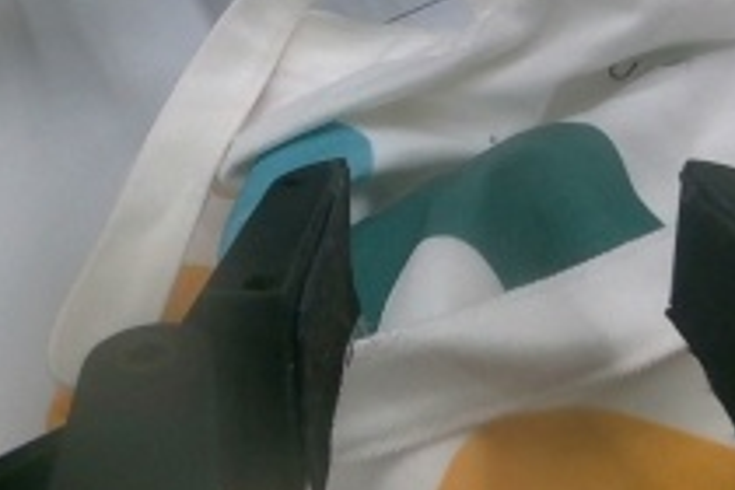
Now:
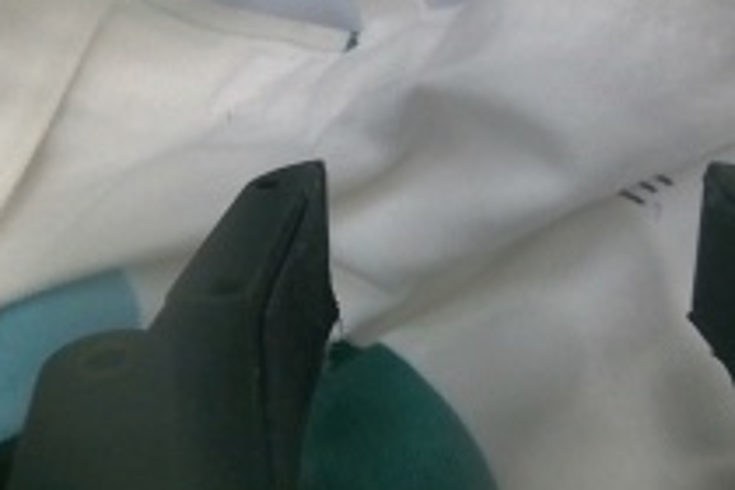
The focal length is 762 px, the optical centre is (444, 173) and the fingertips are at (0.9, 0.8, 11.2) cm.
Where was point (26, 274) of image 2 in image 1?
[271, 140]
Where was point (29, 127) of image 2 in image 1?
[259, 75]
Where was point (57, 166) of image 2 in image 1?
[274, 100]
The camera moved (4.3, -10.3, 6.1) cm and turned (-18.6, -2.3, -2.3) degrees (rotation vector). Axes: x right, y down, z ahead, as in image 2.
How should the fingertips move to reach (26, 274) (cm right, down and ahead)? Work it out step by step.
Same point in image 1: (271, 140)
Lens distortion: small
Corrected for the turn = (271, 140) rotated by (18.6, 2.3, 2.3) degrees = (299, -126)
Parallax in y = -126 - 274 = -400 px
Pixels from centre = -126 - 173 = -299 px
Depth = (focal length × move down - pixels from centre × move ahead) / parallax = (762 × (-10.3) - (-299) × 6.1) / (-400) = (-7848.6 - (-1823.9)) / (-400) = -6024.7 / (-400) = 15.1 cm
Right of the camera = (x - centre x) × depth / focal length = (26 - 444) × 15.1 / 762 = -8.3 cm
Down from the camera = (y - centre y) × depth / focal length = (274 - 173) × 15.1 / 762 = 2.0 cm
From the fingertips = (right, down, depth) - fingertips = (-8.3, 2.0, 15.1) - (0.9, 0.8, 11.2) = (-9.2, 1.2, 3.9) cm
Between the fingers? no
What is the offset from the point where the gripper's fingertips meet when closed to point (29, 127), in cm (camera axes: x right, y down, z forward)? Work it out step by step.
Same point in image 1: (259, 75)
Lens distortion: small
Corrected for the turn = (259, 75) rotated by (18.6, 2.3, 2.3) degrees = (284, -203)
Parallax in y = -203 - 127 = -330 px
Pixels from centre = -203 - 173 = -376 px
Depth = (focal length × move down - pixels from centre × move ahead) / parallax = (762 × (-10.3) - (-376) × 6.1) / (-330) = (-7848.6 - (-2293.6)) / (-330) = -5555 / (-330) = 16.8 cm
Right of the camera = (x - centre x) × depth / focal length = (29 - 444) × 16.8 / 762 = -9.1 cm
Down from the camera = (y - centre y) × depth / focal length = (127 - 173) × 16.8 / 762 = -1.0 cm
From the fingertips = (right, down, depth) - fingertips = (-9.1, -1.0, 16.8) - (0.9, 0.8, 11.2) = (-10.0, -1.8, 5.6) cm
Between the fingers? no
